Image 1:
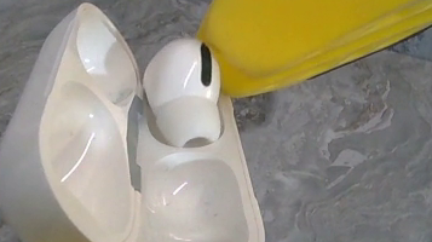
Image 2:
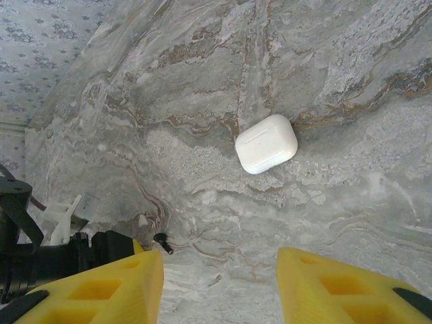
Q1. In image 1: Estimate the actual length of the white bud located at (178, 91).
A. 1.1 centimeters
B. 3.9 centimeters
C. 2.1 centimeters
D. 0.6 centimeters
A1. C. 2.1 centimeters

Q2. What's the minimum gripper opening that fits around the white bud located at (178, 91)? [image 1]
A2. 1.4 centimeters

